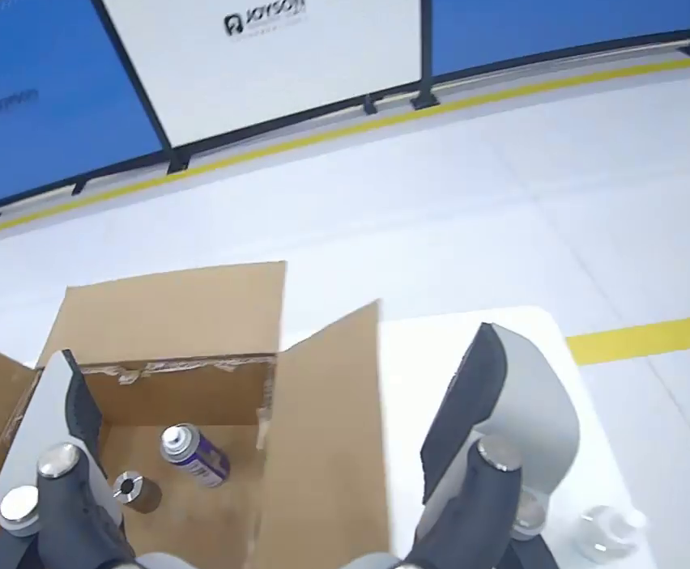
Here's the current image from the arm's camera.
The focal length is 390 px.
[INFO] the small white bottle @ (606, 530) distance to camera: 30.1 cm
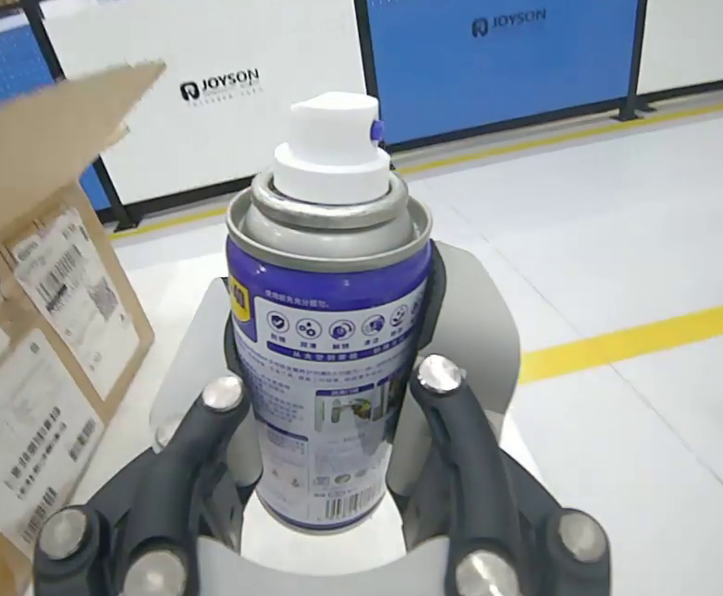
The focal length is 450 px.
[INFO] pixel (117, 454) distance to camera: 33.0 cm
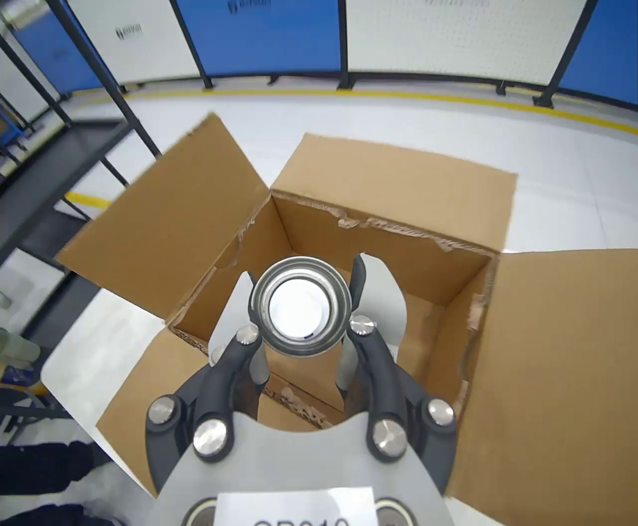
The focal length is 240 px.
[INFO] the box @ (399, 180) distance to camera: 32.2 cm
